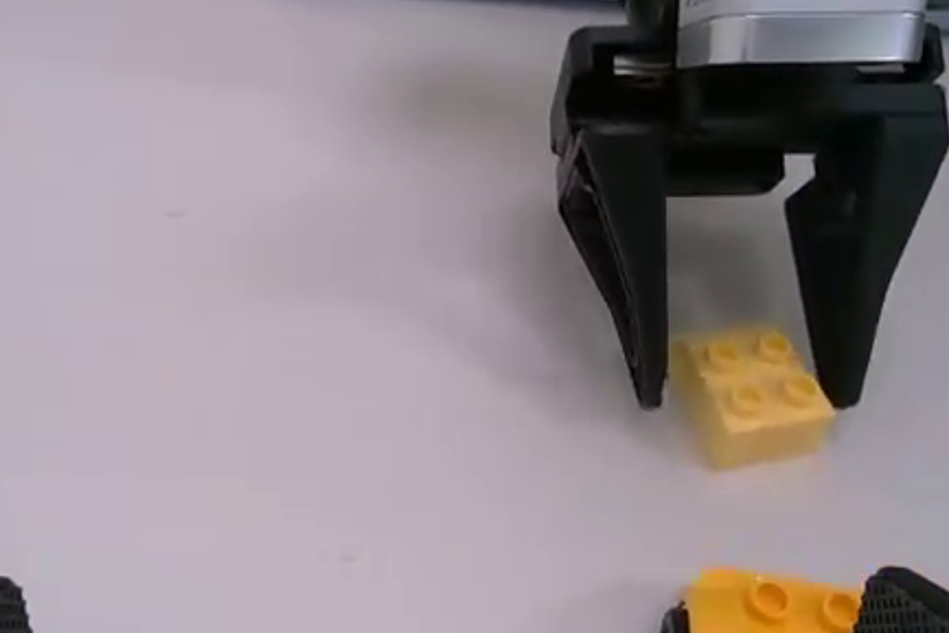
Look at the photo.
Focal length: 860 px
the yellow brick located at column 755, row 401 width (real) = 3.7 centimetres.
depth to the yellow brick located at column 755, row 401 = 23.7 centimetres.
